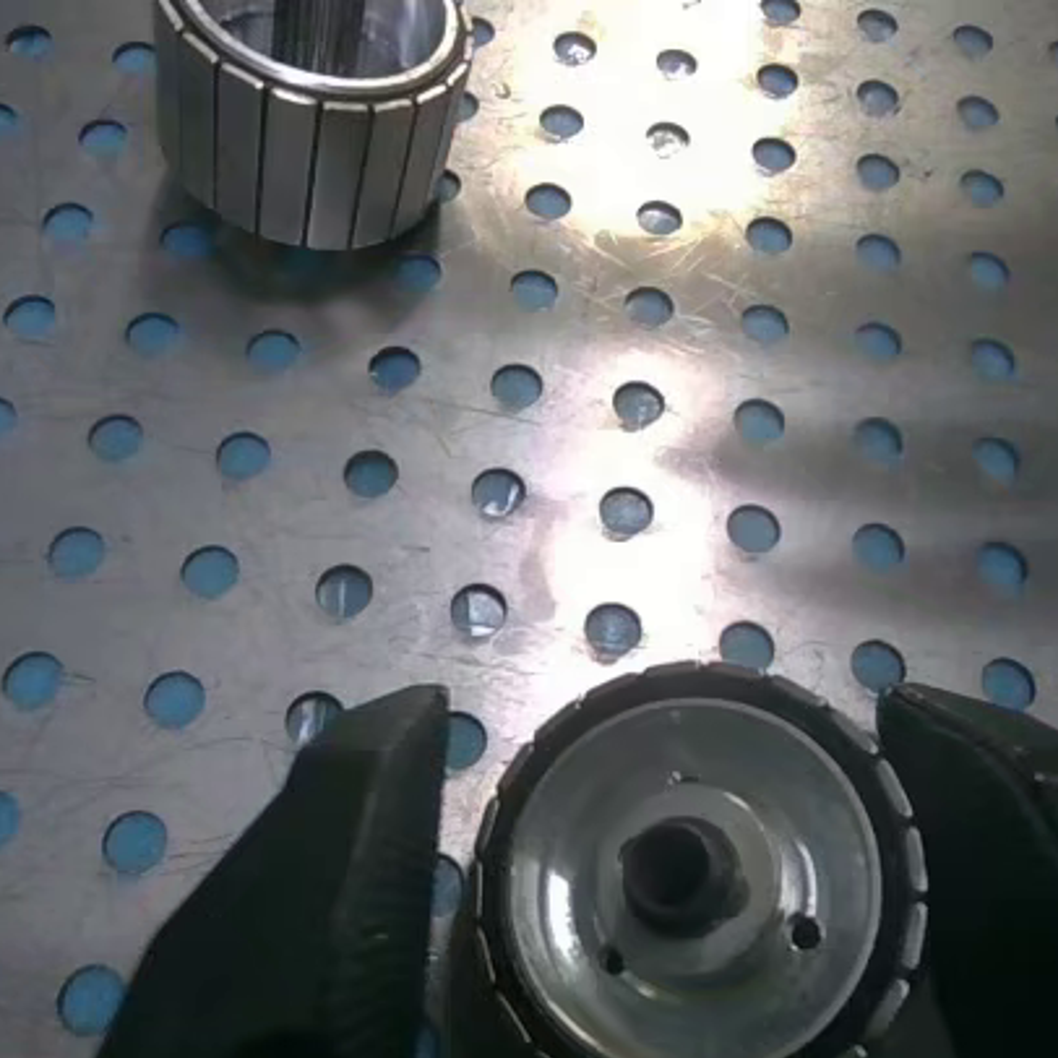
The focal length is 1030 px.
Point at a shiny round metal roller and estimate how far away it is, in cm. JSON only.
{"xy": [303, 110], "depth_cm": 11.9}
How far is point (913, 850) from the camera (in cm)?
8.8
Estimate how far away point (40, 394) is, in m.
0.126
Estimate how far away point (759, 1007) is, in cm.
8.6
